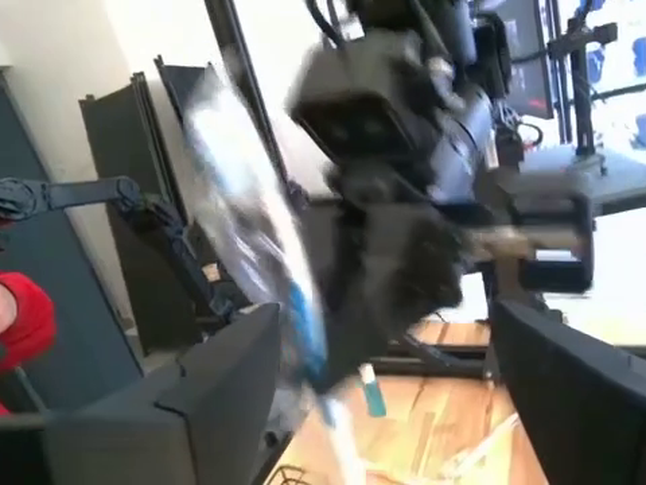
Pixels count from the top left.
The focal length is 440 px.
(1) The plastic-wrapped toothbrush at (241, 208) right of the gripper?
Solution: No
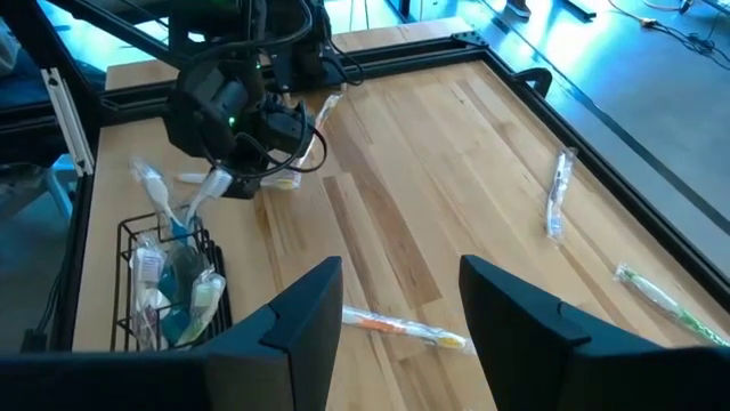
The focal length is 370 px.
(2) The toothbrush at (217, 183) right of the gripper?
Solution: No
